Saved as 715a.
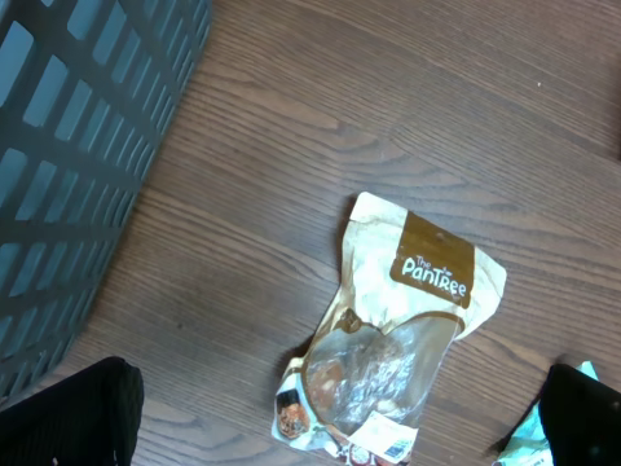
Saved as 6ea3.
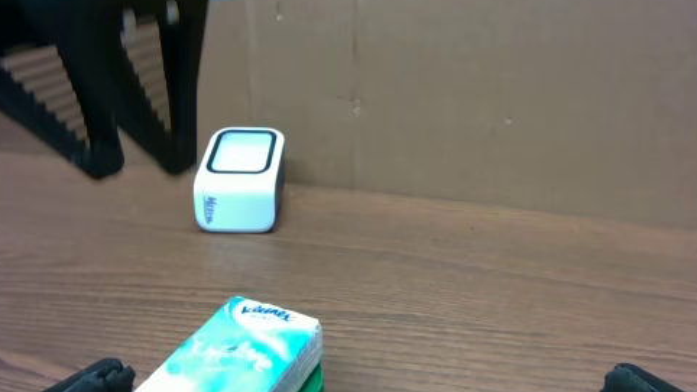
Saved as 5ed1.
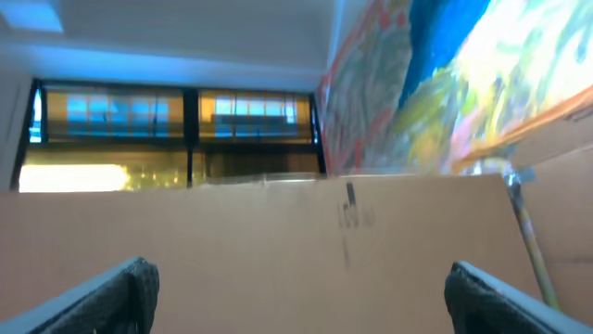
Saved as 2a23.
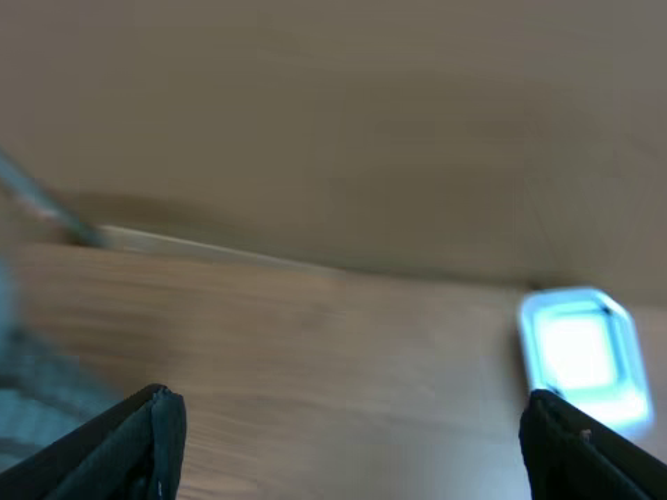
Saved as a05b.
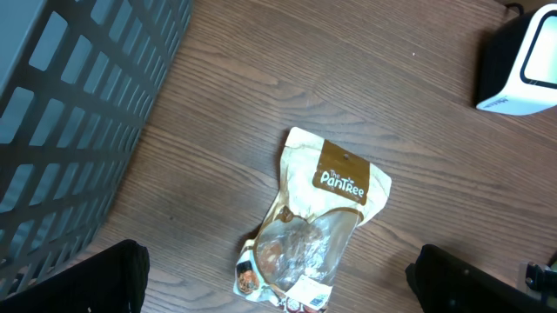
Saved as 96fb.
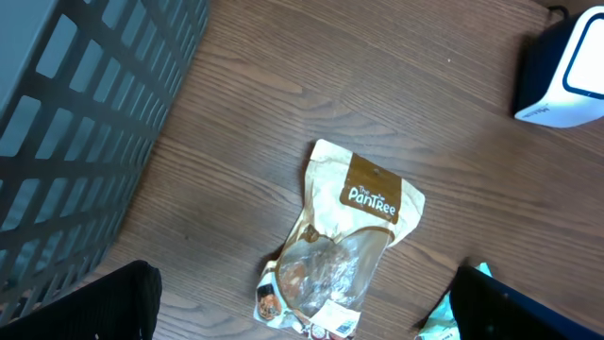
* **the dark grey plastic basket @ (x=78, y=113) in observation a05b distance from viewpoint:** 7.1 inches.
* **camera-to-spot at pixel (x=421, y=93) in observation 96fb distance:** 15.7 inches.
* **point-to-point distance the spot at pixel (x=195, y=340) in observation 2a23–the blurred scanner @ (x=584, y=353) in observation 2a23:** 17.0 inches.
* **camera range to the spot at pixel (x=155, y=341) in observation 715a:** 14.3 inches.
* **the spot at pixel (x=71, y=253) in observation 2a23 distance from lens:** 26.8 inches.
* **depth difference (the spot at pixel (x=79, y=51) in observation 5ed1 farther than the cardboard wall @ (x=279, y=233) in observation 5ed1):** 62.0 inches.
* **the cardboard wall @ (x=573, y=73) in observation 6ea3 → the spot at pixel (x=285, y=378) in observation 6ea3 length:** 19.3 inches.
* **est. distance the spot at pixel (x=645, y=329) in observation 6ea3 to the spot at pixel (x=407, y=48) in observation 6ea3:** 15.5 inches.
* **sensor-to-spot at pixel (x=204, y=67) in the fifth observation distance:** 14.4 inches.
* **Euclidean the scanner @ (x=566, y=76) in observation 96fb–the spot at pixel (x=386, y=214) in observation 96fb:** 10.4 inches.
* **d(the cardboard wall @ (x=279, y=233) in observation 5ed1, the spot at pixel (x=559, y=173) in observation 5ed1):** 36.4 inches.
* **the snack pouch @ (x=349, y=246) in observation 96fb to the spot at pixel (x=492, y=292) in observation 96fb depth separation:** 10.2 inches.
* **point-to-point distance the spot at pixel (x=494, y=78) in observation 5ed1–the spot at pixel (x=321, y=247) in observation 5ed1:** 39.9 inches.
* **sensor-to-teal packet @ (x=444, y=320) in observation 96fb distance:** 14.8 inches.
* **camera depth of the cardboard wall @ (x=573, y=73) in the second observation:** 20.8 inches.
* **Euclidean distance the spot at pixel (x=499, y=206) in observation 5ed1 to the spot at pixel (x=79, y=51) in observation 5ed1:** 115.7 inches.
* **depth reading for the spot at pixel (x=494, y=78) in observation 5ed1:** 47.2 inches.
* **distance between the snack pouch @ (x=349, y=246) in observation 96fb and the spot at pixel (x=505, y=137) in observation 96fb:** 10.6 inches.
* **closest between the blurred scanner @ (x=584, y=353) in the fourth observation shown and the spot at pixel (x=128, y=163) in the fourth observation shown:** The blurred scanner @ (x=584, y=353) in the fourth observation shown.
